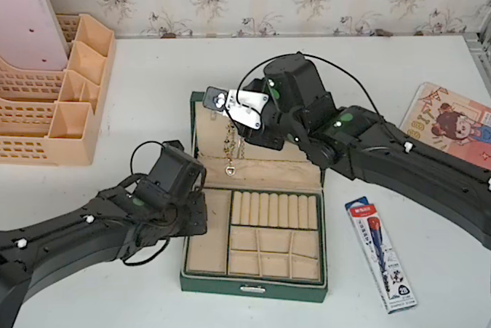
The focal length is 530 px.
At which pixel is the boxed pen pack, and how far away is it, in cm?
(396, 294), 85.0 cm
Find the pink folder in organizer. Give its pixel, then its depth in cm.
(19, 28), 97.0 cm
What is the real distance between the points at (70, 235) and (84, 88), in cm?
54.6
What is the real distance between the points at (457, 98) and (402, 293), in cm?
46.1
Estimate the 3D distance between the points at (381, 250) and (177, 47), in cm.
62.6
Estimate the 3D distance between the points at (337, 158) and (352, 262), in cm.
35.5
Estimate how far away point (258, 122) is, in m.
0.78
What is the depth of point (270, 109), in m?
0.76
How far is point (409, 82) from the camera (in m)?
1.13
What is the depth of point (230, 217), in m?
0.89
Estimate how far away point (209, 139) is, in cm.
90.4
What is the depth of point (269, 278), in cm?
82.9
